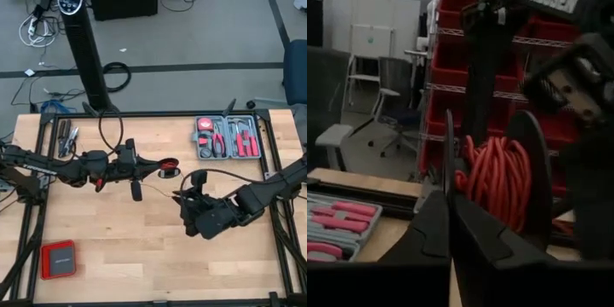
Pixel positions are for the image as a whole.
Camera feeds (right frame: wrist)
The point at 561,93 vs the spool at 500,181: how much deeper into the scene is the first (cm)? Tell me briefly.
It's 5.6 centimetres deeper.
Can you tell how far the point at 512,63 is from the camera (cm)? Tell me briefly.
That's 184.8 centimetres.
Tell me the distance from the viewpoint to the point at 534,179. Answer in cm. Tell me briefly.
Looks like 13.8 centimetres.
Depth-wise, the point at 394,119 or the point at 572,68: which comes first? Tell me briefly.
The point at 572,68 is nearer the lens.
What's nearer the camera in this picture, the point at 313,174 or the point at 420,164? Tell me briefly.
The point at 313,174 is the nearer one.
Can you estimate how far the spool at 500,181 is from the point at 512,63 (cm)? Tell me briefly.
It comes to 183.7 centimetres.
